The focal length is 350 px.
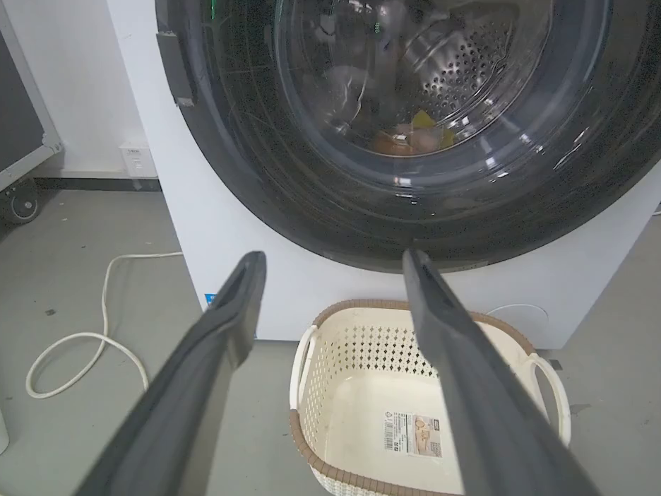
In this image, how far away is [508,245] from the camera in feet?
1.301

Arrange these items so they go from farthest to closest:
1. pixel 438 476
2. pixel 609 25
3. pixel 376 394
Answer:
1. pixel 376 394
2. pixel 438 476
3. pixel 609 25

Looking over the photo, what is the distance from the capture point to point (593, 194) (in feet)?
1.139

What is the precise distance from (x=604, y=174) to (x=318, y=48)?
0.319 metres

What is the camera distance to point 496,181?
38.3cm

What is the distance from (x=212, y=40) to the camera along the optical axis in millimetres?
298

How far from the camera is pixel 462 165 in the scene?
40.8 cm

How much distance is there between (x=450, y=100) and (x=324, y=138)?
150mm

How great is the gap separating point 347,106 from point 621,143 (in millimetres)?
281

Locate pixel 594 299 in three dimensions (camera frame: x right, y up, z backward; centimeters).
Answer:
(39.4, -7.7, -49.7)

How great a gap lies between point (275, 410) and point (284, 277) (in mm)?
214

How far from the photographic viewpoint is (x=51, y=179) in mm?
1088

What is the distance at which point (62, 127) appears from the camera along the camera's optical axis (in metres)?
0.979

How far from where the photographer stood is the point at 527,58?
0.346 metres

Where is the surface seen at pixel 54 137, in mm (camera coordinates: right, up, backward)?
(-799, 320, -980)

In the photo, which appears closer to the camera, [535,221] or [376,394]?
[535,221]

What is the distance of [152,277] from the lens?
30.82 inches

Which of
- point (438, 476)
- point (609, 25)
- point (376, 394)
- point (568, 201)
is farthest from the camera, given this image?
point (376, 394)

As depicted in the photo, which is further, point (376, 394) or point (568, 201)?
point (376, 394)

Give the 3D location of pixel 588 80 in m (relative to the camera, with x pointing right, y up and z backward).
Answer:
(0.256, 0.166, -0.321)

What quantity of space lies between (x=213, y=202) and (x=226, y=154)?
0.096 metres

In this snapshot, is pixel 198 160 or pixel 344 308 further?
pixel 344 308

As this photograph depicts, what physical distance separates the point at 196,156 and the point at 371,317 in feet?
1.065
